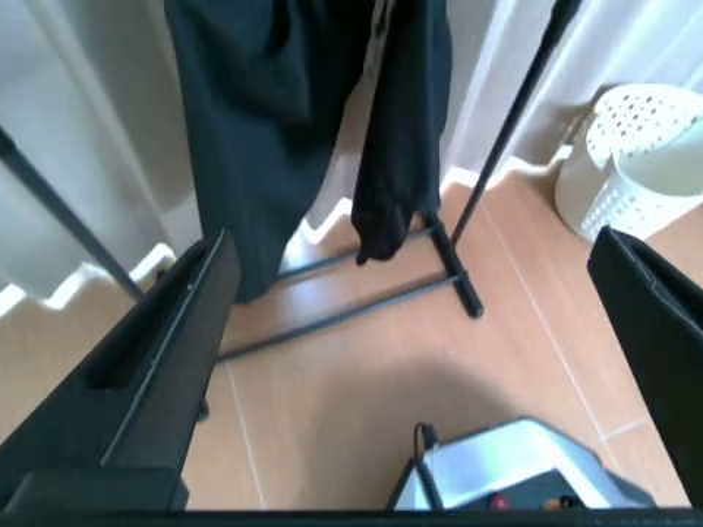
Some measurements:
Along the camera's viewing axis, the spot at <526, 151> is 1.37 m out.
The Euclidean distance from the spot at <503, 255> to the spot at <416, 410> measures 0.51 m.
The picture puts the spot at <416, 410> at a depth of 1.15 m.
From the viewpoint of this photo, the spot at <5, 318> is 1.21 m away.
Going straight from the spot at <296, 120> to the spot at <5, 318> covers 1.10 m.
